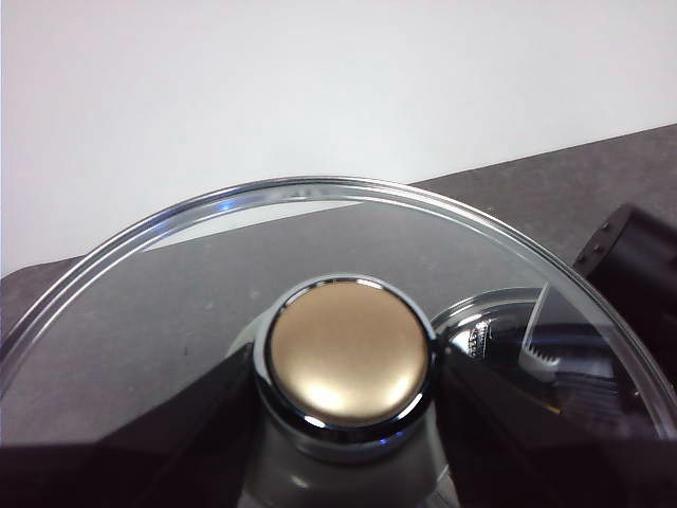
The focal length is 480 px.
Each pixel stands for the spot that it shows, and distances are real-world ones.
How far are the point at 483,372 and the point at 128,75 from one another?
0.733 m

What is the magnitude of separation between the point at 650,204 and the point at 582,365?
0.720 m

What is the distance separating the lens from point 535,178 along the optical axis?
872mm

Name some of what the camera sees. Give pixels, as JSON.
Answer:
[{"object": "glass lid", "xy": [201, 286]}]

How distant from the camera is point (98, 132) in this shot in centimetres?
72.3

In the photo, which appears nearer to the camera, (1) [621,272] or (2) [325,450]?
(2) [325,450]

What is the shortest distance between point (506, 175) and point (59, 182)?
75.8 cm

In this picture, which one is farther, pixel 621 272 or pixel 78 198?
pixel 78 198

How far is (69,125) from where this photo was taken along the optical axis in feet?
2.328

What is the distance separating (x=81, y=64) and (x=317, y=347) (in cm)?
73.2

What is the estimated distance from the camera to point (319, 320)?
0.349 feet

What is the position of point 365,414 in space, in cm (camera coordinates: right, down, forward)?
(0.4, 3.1, 9.3)

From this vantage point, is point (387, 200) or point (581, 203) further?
point (581, 203)

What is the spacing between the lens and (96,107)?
70.3 cm

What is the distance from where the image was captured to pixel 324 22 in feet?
2.324

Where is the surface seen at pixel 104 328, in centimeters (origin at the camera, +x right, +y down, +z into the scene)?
(-34.3, 10.5, 68.4)

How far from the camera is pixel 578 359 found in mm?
177

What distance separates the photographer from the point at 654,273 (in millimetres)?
225
